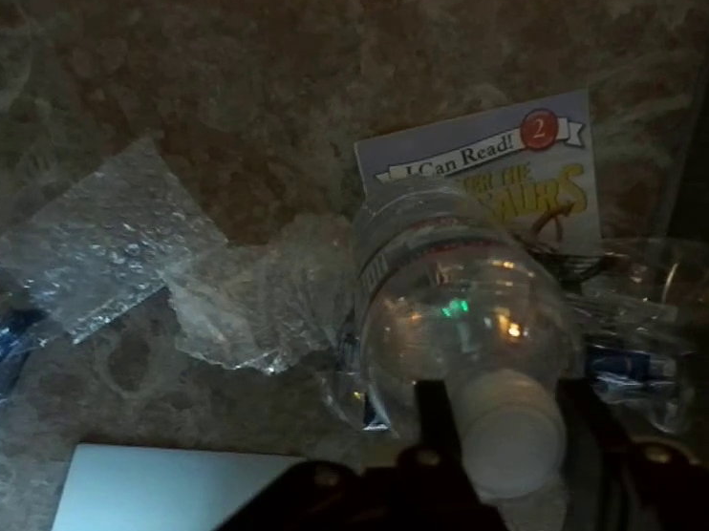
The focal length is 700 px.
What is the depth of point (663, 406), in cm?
45.6
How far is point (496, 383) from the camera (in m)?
0.16
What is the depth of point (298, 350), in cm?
47.0
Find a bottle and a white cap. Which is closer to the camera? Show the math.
Bottle: at (462, 320), depth ≈ 18.0 cm
White cap: at (504, 409), depth ≈ 15.4 cm
Compare the depths: 15.4 < 18.0
Closer to the camera: white cap
